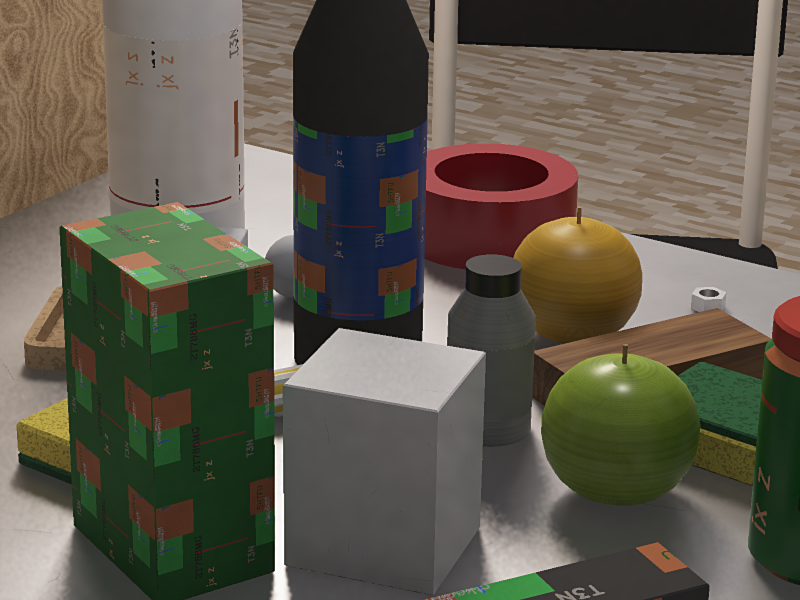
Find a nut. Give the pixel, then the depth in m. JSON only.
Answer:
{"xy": [708, 299], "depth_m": 1.363}

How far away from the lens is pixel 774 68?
2.60 meters

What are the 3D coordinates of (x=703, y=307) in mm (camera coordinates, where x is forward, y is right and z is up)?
(1366, 188, -5)

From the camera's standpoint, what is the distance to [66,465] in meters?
1.14

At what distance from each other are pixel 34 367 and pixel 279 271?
0.557 feet

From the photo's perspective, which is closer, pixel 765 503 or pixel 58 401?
pixel 765 503

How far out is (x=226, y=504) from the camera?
3.404 ft

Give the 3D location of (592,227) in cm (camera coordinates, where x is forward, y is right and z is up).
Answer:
(130.0, 11.4, 4.3)

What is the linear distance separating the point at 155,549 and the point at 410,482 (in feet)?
0.40

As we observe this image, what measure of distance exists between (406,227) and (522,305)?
0.10 m

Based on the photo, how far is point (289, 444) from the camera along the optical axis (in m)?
1.05

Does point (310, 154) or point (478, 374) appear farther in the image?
point (310, 154)

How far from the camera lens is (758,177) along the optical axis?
2648 millimetres

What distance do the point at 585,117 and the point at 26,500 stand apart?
139.62 inches

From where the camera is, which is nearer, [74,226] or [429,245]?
[74,226]

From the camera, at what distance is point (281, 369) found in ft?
4.03

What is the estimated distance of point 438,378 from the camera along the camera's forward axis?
104.4 centimetres

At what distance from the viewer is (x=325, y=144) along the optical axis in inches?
47.82
